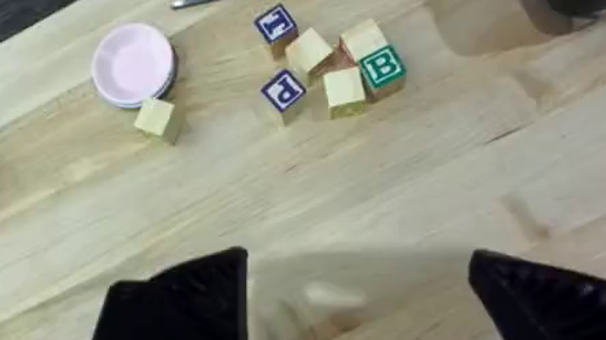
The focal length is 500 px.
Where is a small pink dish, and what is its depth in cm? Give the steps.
Pixel: (134, 60)
Edges: (96, 85), (168, 43)
Size in the image = √((168 − 96)² + (85 − 43)²) = 83 px
True size ≈ 8.0 cm
Distance = focal length × true size ÷ size in the image = 500 × 8.0 ÷ 83 = 48.2 cm
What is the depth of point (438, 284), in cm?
40.0
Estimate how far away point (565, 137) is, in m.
0.40
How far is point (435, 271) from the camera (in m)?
0.40
